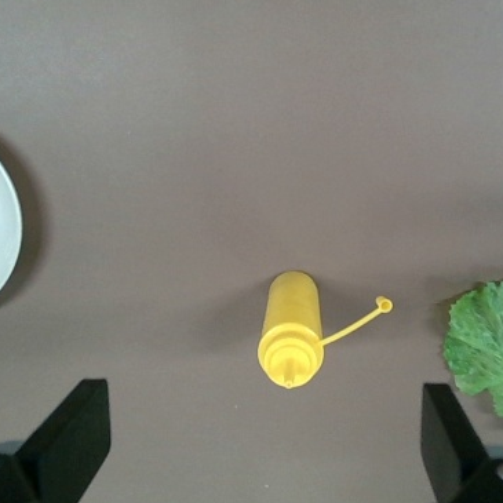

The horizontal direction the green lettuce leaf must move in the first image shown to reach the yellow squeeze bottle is left.
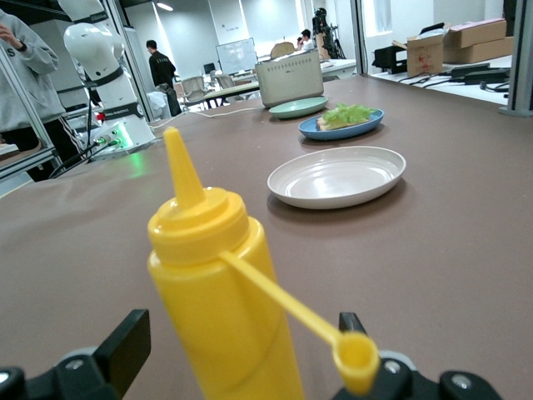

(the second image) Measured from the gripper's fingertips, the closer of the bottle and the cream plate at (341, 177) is the bottle.
